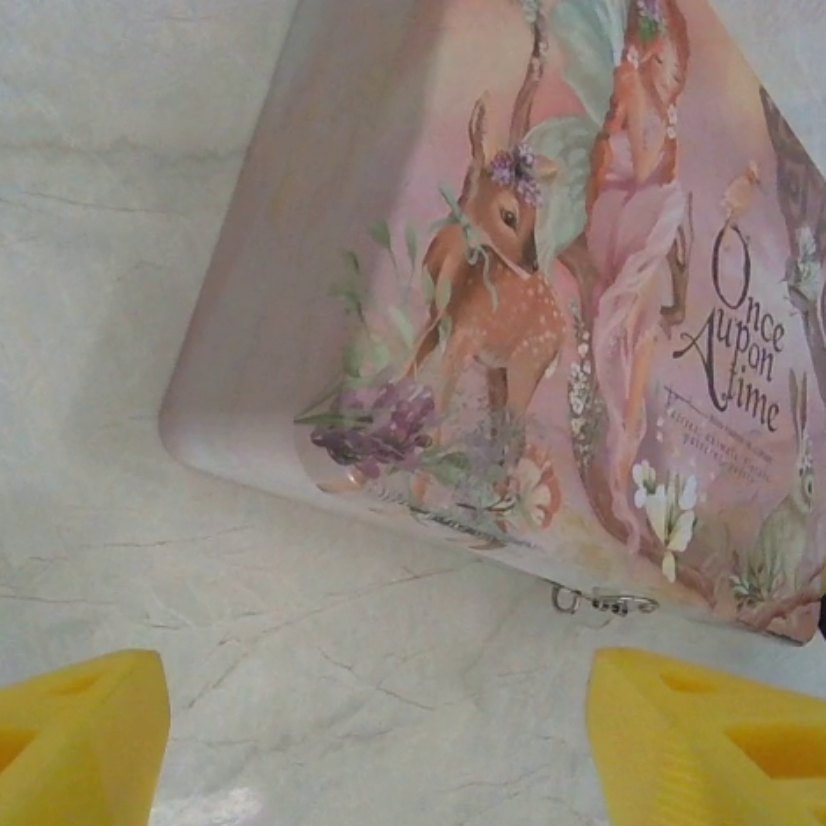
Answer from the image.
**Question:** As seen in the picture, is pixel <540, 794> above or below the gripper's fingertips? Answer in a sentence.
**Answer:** Pixel <540, 794> appears below the gripper's fingertips in the picture.

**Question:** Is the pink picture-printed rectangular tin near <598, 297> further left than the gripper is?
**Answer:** no

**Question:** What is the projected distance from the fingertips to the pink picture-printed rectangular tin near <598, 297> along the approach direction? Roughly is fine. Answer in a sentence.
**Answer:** The pink picture-printed rectangular tin near <598, 297> lies ahead of the gripper tips, along the gripper axis, by 10 cm.

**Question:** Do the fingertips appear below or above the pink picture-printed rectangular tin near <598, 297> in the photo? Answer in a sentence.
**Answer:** In the photo, the fingertips are below the pink picture-printed rectangular tin near <598, 297>.

